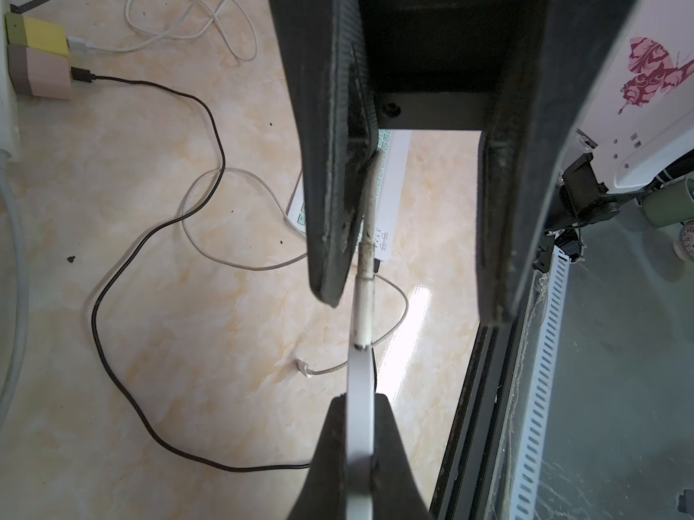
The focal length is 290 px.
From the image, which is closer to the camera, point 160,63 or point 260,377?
point 260,377

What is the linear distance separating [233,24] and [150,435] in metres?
0.524

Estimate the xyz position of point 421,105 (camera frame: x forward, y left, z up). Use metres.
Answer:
(0.111, -0.029, 0.056)

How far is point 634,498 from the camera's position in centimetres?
42.2

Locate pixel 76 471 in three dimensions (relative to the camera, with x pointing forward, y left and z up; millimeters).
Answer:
(258, 229, -167)

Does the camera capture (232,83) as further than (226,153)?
Yes

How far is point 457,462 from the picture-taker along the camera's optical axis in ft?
1.179

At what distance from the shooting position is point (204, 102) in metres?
0.394

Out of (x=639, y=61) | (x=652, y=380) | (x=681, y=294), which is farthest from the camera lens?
(x=681, y=294)

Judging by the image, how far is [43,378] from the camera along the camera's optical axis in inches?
10.57

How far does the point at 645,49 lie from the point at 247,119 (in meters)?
0.738

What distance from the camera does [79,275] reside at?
29.8 cm

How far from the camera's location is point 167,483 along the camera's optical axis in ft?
0.892

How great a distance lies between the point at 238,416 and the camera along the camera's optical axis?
303 millimetres

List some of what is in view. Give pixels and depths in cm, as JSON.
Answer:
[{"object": "white plug", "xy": [304, 368], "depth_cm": 33.5}]

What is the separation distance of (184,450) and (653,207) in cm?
92.8

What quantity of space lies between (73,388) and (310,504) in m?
0.326

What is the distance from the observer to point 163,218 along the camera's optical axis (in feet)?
1.106
